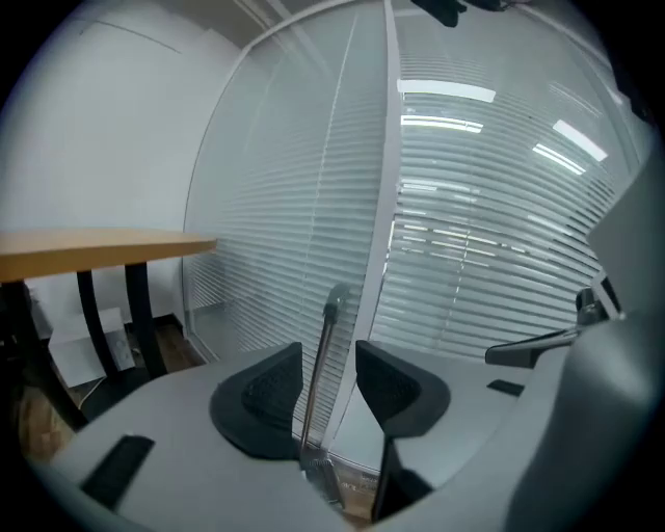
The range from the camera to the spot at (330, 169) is 329 mm.
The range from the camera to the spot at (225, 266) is 491 mm.
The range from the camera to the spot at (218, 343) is 561 mm.
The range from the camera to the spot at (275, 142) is 390 mm.
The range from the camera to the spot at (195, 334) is 667 mm.
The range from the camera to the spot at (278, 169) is 387 mm.
